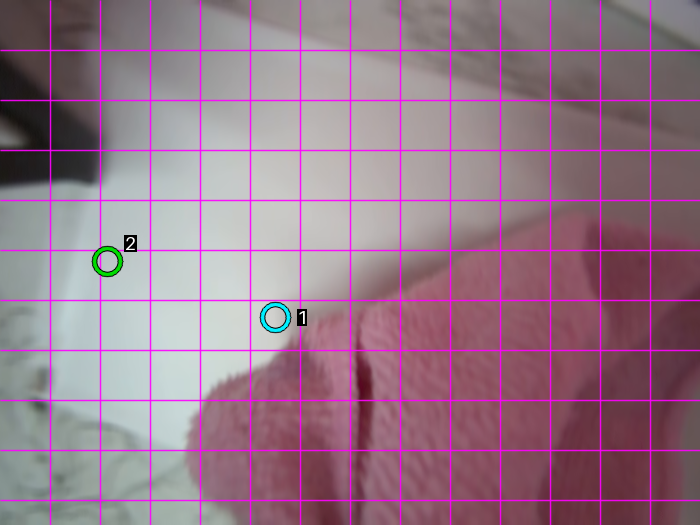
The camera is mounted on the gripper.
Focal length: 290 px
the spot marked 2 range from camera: 11.9 centimeters
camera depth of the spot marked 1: 11.2 centimeters
